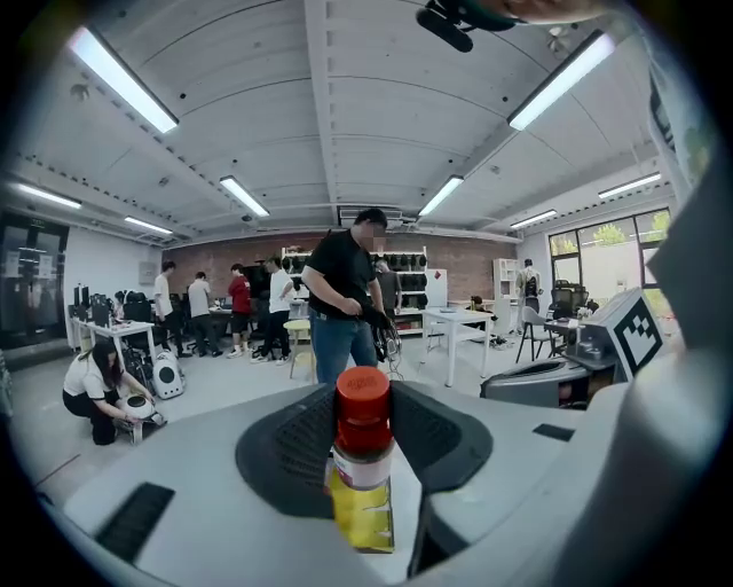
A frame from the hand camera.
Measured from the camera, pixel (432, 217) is 3.96 metres away.
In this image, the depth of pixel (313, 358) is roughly 1.94 metres.
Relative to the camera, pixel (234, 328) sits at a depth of 2.61 metres.
